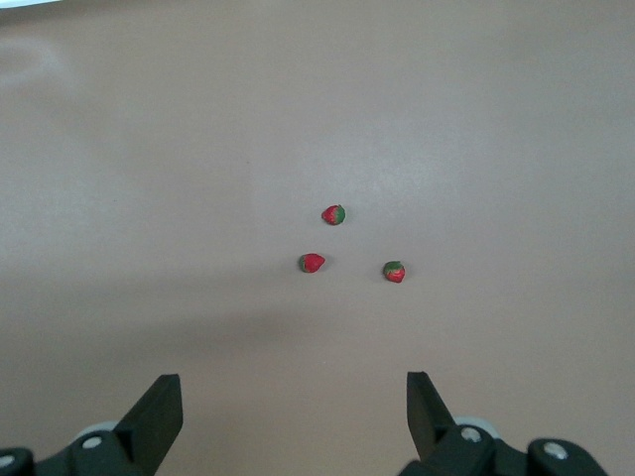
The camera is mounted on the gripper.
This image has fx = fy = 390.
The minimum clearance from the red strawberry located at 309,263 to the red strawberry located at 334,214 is 54 mm.
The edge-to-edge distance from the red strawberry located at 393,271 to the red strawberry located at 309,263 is 98 mm.
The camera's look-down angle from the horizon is 86 degrees.
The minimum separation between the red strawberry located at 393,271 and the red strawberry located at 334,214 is 102 mm.
